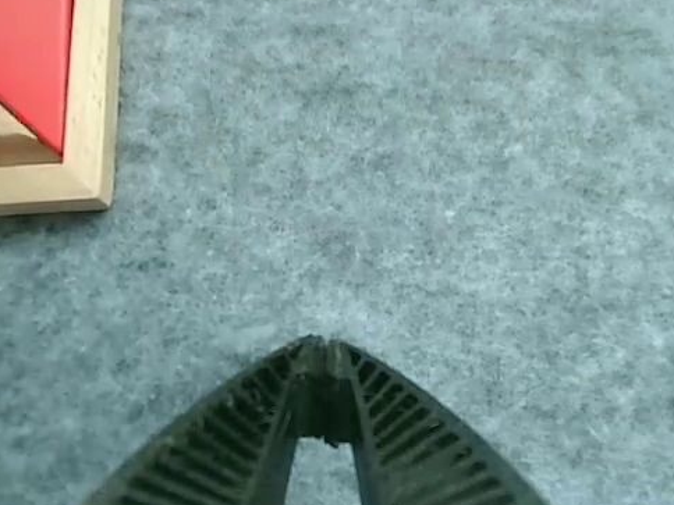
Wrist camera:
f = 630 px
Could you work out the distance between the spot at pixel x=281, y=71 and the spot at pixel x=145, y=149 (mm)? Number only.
41

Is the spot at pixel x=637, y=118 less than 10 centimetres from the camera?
nope

